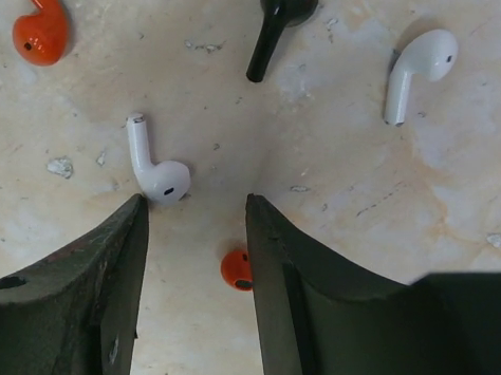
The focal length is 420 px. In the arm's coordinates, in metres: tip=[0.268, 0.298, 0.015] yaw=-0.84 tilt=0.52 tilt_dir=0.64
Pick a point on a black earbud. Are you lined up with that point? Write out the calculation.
Black earbud: pixel (279, 17)
Going straight down, the gripper lands at: (199, 197)
Error right in the picture: about 0.022 m
Error up in the picture: about 0.064 m
Picture right, in the arm's axes = (cos(yaw), sin(yaw)) = (cos(-0.84), sin(-0.84)) = (0.667, -0.745)
Picture up, in the arm's axes = (-sin(yaw), cos(yaw)) = (0.745, 0.667)
Move = error right * picture right + error up * picture up = 0.022 * (0.667, -0.745) + 0.064 * (0.745, 0.667) = (0.062, 0.026) m
New position = tip + move = (0.268, 0.298) + (0.062, 0.026) = (0.330, 0.324) m
Length of the move = sqrt(0.062^2 + 0.026^2) = 0.067 m
Lined up (within 0.02 m)? 0.067 >= 0.02, so no
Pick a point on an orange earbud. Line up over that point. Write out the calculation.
Orange earbud: pixel (45, 32)
Going straight down, the gripper lands at: (199, 197)
Error right in the picture: about -0.044 m
Error up in the picture: about 0.060 m
Picture right, in the arm's axes = (cos(yaw), sin(yaw)) = (cos(-0.84), sin(-0.84)) = (0.667, -0.745)
Picture up, in the arm's axes = (-sin(yaw), cos(yaw)) = (0.745, 0.667)
Move = error right * picture right + error up * picture up = -0.044 * (0.667, -0.745) + 0.060 * (0.745, 0.667) = (0.015, 0.073) m
New position = tip + move = (0.268, 0.298) + (0.015, 0.073) = (0.283, 0.371) m
Length of the move = sqrt(0.015^2 + 0.073^2) = 0.075 m
Lined up before the move (within 0.02 m)? 0.075 >= 0.02, so no
